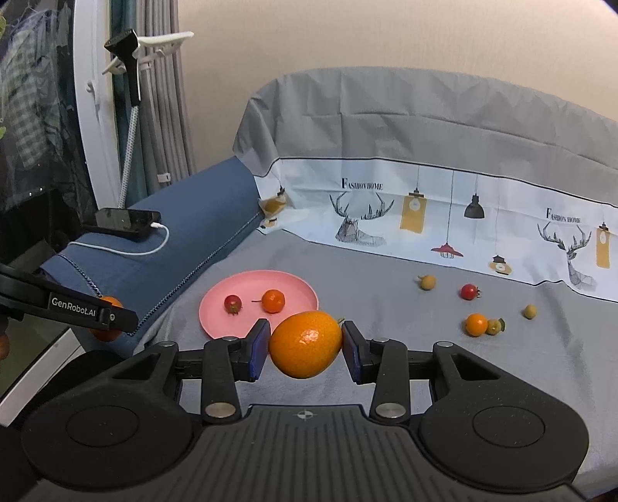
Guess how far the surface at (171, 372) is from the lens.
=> 7.5cm
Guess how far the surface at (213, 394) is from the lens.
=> 6.3cm
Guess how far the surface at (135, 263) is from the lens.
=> 40.0cm
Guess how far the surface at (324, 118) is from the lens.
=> 73.2cm
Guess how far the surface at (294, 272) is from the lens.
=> 59.6cm
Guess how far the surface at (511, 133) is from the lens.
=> 58.4cm
